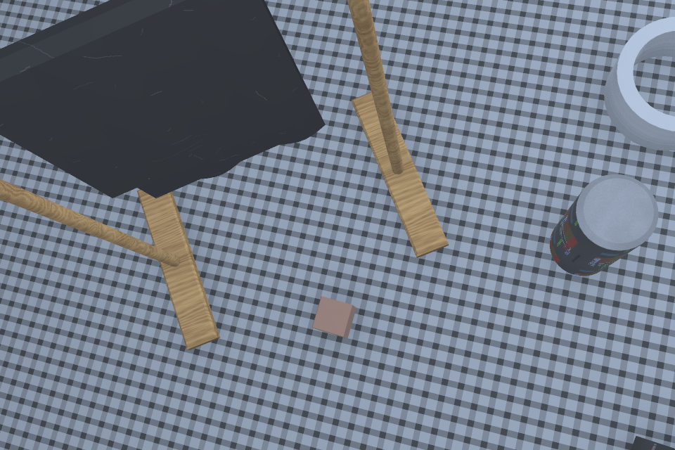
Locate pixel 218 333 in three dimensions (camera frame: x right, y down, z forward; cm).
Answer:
(-10.8, 9.8, 62.1)

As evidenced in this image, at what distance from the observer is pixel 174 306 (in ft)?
2.049

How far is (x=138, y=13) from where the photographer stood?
280 millimetres

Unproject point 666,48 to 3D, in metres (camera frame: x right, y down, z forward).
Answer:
(0.288, -0.154, 0.601)

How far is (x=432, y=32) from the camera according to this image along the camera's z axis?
654mm

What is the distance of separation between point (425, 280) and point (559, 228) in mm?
126

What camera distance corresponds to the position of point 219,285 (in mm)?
634

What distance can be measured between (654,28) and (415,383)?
359 mm

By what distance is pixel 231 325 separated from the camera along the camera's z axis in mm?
624

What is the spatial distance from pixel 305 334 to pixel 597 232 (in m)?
0.269

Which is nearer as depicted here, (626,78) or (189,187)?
(626,78)

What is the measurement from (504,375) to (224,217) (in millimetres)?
289

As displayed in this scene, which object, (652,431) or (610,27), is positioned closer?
(652,431)

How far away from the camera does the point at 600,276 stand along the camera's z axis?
584 millimetres

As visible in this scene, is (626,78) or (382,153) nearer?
(626,78)

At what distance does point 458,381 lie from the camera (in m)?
0.584

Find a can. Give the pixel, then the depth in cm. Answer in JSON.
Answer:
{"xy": [604, 224], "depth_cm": 46.1}

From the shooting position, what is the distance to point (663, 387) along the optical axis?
0.558 metres
